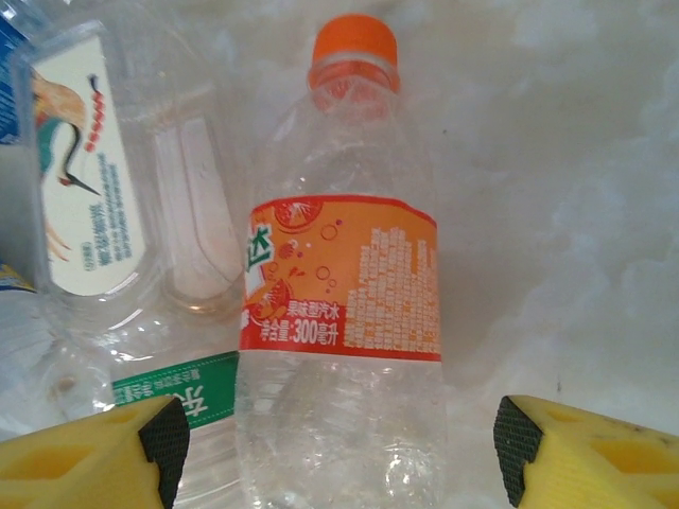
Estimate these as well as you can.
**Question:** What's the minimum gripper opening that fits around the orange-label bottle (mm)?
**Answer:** 54 mm

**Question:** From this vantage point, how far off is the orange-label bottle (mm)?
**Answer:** 107 mm

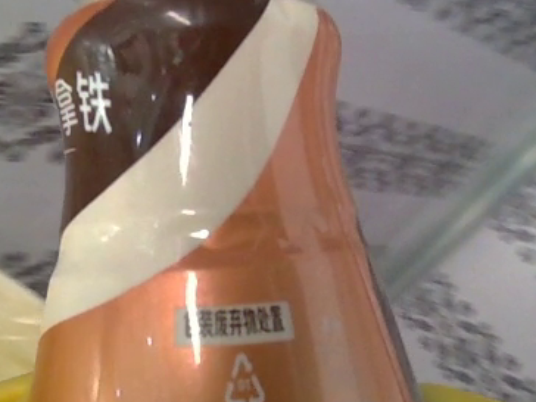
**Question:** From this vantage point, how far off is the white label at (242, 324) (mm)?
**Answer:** 61 mm

